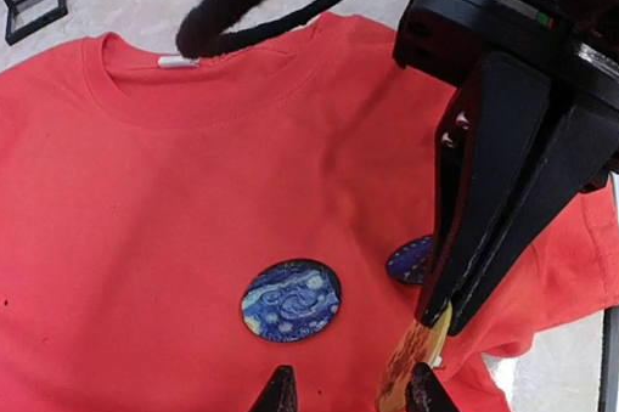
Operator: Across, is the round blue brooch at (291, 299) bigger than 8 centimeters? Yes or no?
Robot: No
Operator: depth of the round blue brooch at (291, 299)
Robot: 187 millimeters
